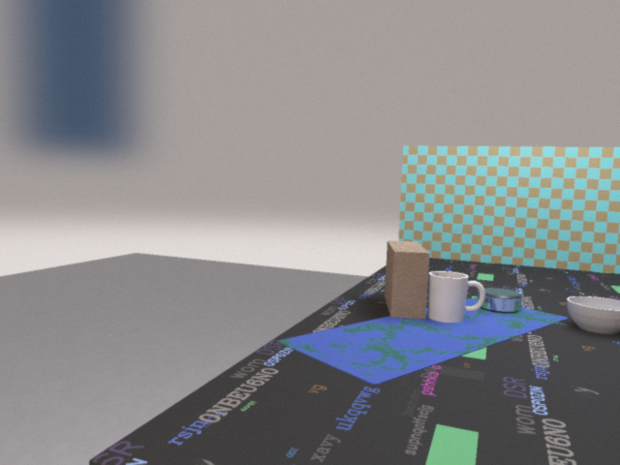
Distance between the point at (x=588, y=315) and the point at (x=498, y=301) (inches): 6.4
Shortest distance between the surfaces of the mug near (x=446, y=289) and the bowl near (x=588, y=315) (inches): 5.8
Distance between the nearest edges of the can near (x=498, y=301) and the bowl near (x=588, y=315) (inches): 3.4
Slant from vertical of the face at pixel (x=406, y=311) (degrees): 0
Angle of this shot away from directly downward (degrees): 84
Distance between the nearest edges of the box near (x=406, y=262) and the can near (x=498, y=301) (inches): 4.9
